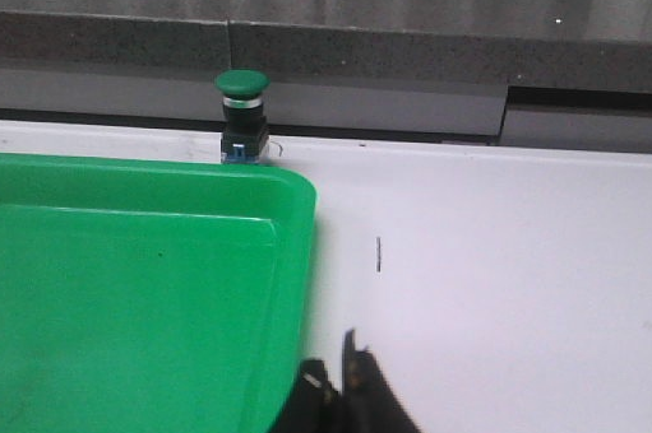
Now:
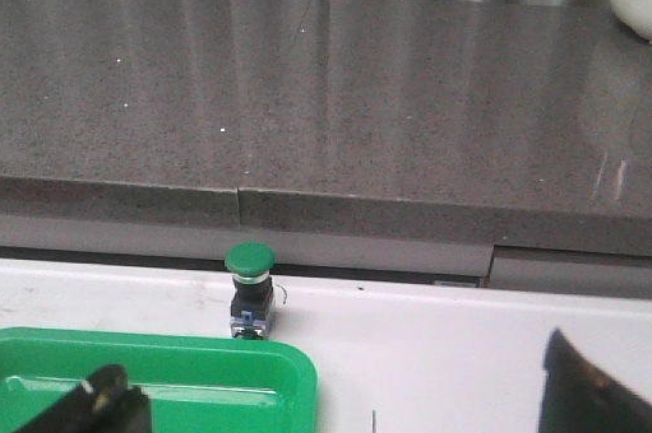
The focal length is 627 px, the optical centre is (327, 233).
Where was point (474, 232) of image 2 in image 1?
[485, 71]
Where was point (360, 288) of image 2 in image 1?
[362, 145]
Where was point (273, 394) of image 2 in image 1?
[268, 222]
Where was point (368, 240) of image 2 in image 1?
[370, 89]
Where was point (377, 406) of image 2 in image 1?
[382, 234]
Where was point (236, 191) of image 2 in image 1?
[227, 24]
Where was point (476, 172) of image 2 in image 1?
[487, 15]
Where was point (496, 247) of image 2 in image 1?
[510, 93]
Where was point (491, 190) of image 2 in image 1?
[504, 27]
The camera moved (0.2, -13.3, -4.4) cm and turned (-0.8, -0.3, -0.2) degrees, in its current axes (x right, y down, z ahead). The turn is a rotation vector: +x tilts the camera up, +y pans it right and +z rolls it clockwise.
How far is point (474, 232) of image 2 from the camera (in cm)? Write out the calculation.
In image 1: (485, 71)
Lens distortion: small
Without the rotation = (485, 71) rotated by (0.8, 0.3, 0.2) degrees = (490, 62)
Parallax in y = 62 - 232 = -170 px
Pixels from centre = 62 - 233 = -171 px
Depth = (focal length × move down - pixels from centre × move ahead) / parallax = (627 × (-13.3) - (-171) × (-4.4)) / (-170) = (-8339.1 - 752.4) / (-170) = -9091.5 / (-170) = 53.5 cm
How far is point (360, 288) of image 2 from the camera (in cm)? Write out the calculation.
In image 1: (362, 145)
Lens distortion: small
Without the rotation = (362, 145) rotated by (0.8, 0.3, 0.2) degrees = (366, 136)
Parallax in y = 136 - 288 = -152 px
Pixels from centre = 136 - 233 = -97 px
Depth = (focal length × move down - pixels from centre × move ahead) / parallax = (627 × (-13.3) - (-97) × (-4.4)) / (-152) = (-8339.1 - 426.8) / (-152) = -8765.9 / (-152) = 57.7 cm
